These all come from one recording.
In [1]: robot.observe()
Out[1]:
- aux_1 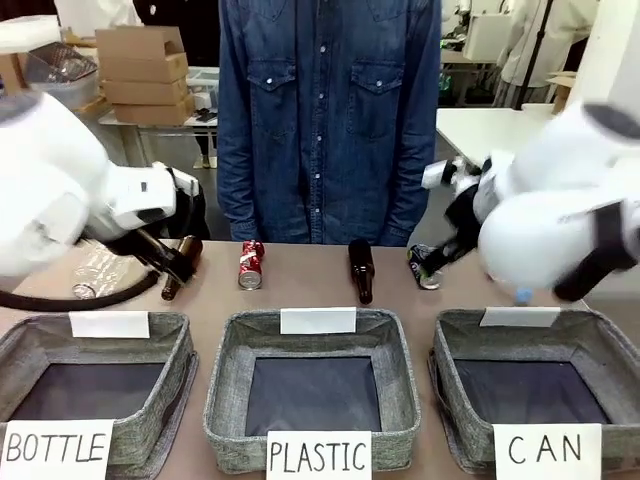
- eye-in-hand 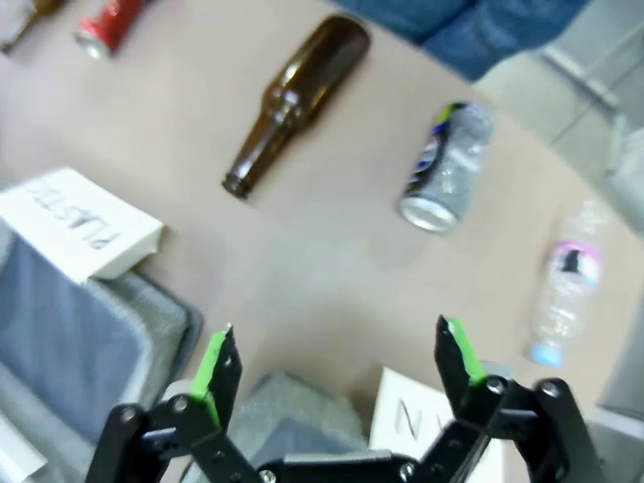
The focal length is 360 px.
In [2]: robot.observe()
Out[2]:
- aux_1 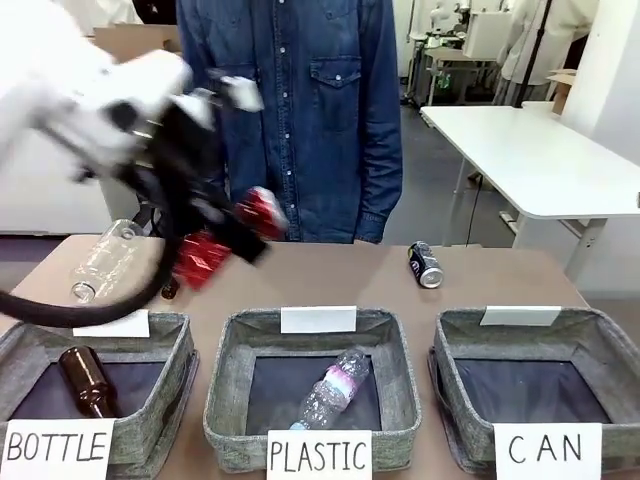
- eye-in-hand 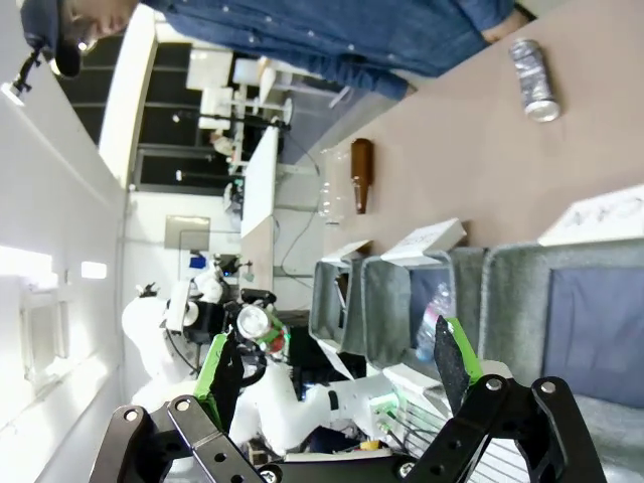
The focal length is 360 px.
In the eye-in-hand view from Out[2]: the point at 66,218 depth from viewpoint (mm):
2928
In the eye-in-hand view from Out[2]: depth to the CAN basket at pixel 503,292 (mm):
428
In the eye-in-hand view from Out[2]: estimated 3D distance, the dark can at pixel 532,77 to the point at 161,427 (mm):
526
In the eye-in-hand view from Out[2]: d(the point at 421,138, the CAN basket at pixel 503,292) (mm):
406
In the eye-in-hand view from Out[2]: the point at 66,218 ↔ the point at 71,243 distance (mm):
266
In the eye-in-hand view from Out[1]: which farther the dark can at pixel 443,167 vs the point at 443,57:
point at 443,57
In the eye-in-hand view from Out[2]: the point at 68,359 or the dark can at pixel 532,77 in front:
dark can at pixel 532,77
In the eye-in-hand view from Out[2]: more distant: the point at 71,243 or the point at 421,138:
point at 71,243
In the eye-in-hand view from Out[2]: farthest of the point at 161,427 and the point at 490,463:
point at 490,463
